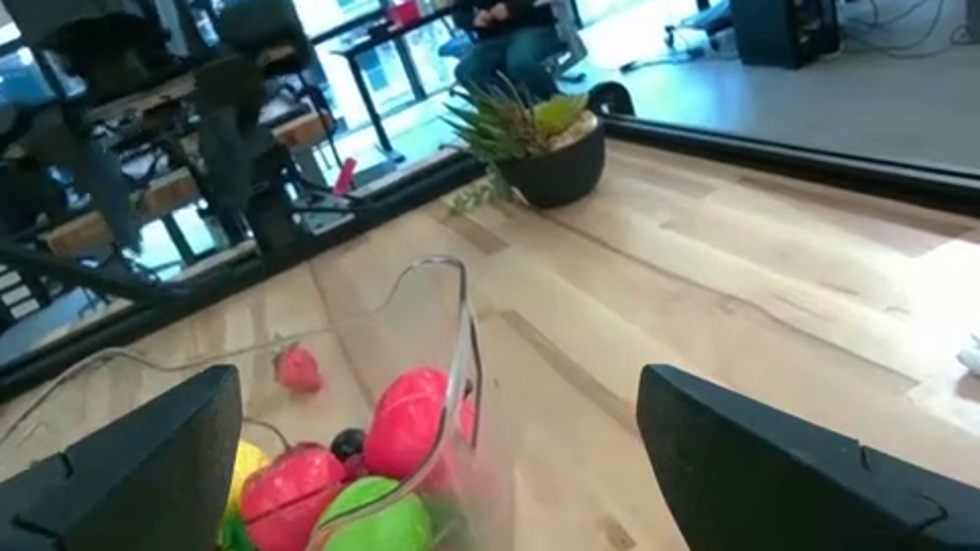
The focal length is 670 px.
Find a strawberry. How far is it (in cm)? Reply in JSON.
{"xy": [297, 362], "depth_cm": 49.2}
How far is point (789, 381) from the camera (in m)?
0.313
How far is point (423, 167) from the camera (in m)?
0.809
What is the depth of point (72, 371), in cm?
70.1
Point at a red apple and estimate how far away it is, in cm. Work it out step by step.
Location: (291, 486)
Endpoints: (256, 547), (317, 446)
Size in the image = sqrt((317 - 256)^2 + (547 - 446)^2) = 118 px
Physical size ≈ 5.2 cm
Distance from the camera = focal length * physical size / size in the image = 670 * 5.2 / 118 = 29.5 cm
